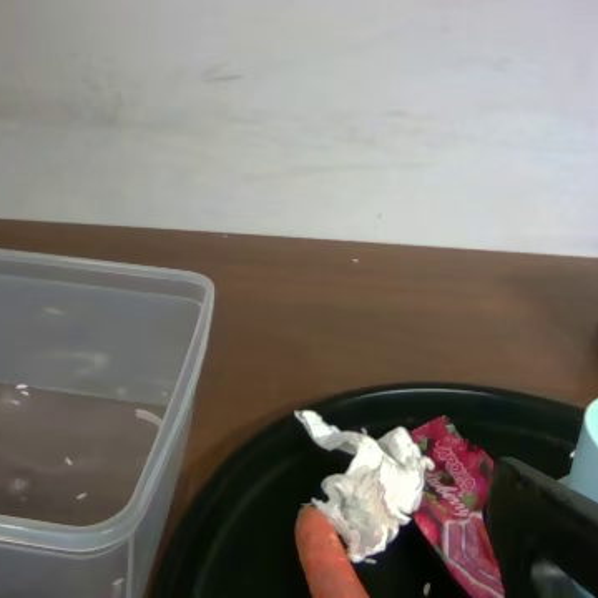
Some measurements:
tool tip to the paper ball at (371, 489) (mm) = 213
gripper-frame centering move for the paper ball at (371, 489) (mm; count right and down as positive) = (76, 141)
